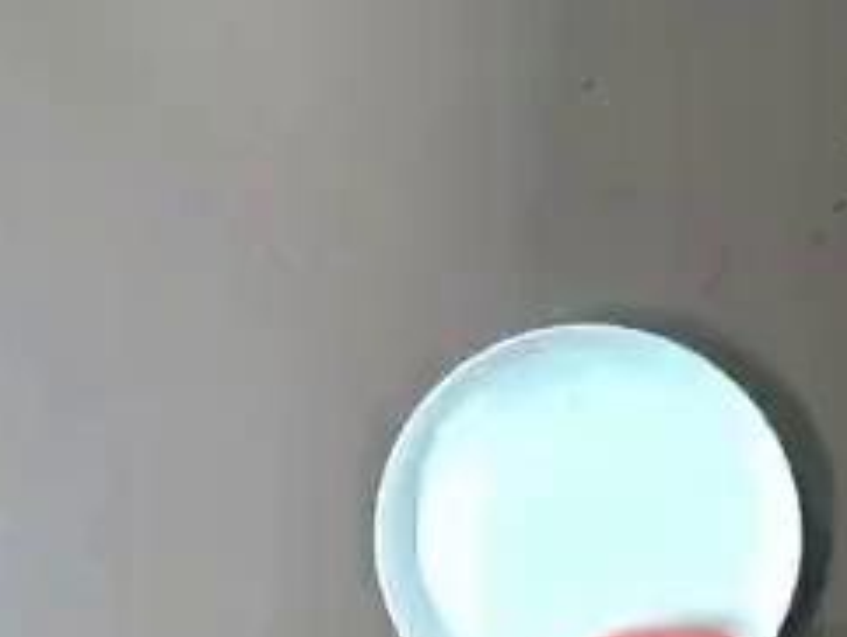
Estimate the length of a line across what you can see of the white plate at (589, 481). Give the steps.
True size ≈ 18.4 cm
Opposite edges: (382, 596), (776, 440)
Size in pixels = √((776 - 382)² + (596 - 440)²) = 424 px
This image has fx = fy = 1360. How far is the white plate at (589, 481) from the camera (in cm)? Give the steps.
Distance = focal length · true size / size in pixels = 1360 · 18.4 / 424 = 59.0 cm
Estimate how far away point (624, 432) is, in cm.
59.3
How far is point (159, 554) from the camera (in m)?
0.614
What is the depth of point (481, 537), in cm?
60.2
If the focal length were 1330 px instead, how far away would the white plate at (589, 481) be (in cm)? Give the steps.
Distance = focal length · true size / size in pixels = 1330 · 18.4 / 424 = 57.7 cm
